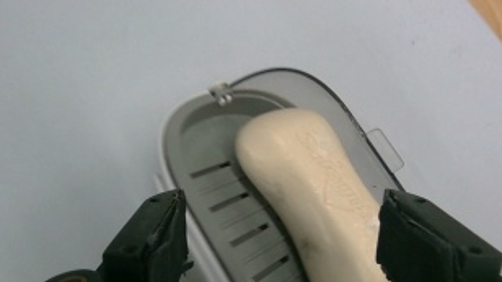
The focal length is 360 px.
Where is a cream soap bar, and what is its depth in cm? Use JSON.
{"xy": [317, 204], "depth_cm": 13.9}
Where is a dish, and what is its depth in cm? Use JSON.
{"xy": [186, 139], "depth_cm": 15.3}
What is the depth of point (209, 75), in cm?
21.2
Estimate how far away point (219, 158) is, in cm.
15.5
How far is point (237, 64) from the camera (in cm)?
21.5
